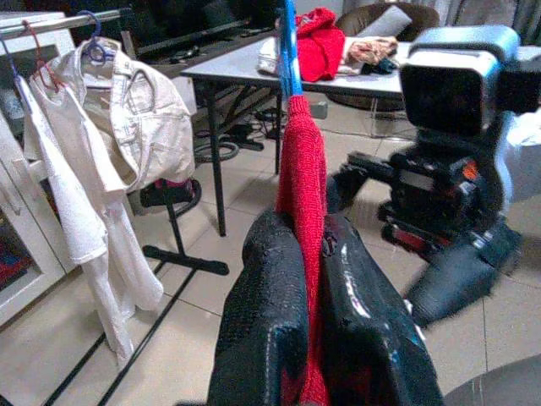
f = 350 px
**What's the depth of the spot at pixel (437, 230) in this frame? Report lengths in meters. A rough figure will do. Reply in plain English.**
The camera sees the spot at pixel (437, 230) at a depth of 0.18 metres.

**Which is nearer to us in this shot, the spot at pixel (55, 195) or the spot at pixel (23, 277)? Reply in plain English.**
Looking at the spot at pixel (55, 195) and the spot at pixel (23, 277), the camera sits closer to the spot at pixel (55, 195).

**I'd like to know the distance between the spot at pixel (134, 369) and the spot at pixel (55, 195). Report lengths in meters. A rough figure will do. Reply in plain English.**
The spot at pixel (134, 369) and the spot at pixel (55, 195) are 0.58 metres apart.

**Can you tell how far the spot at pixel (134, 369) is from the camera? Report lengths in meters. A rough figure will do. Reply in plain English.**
Along the camera's viewing axis, the spot at pixel (134, 369) is 0.97 metres out.

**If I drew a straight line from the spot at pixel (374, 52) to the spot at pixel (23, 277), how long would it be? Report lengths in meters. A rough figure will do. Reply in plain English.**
The segment joining the spot at pixel (374, 52) and the spot at pixel (23, 277) has a length of 1.30 metres.

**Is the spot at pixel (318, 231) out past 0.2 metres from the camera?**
no

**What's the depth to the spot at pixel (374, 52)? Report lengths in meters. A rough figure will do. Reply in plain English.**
The picture puts the spot at pixel (374, 52) at a depth of 0.94 metres.

